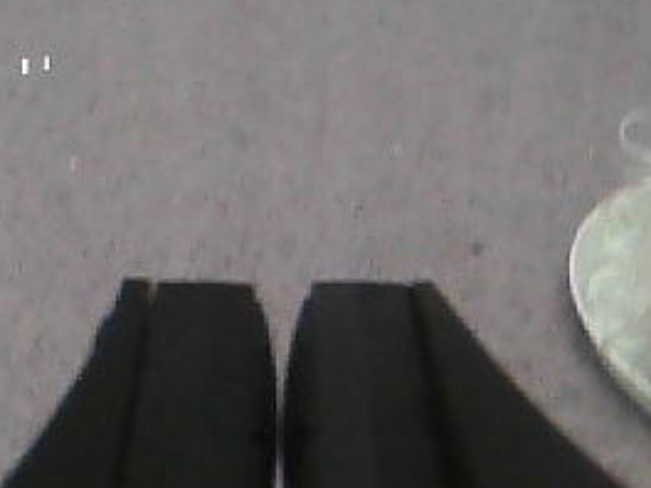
What depth would a depth sensor at the camera report for point (262, 373)? Report lengths in m. 0.103 m.
What depth would a depth sensor at the camera report for point (176, 301)? Report lengths in m. 0.110 m.
What depth would a depth sensor at the camera report for point (494, 314)? Report lengths in m. 0.490 m.
What depth would a depth sensor at the camera report for point (358, 314)? Report lengths in m. 0.111 m.
What depth would a depth sensor at the camera report for point (450, 220)? Report lengths in m. 0.539 m.
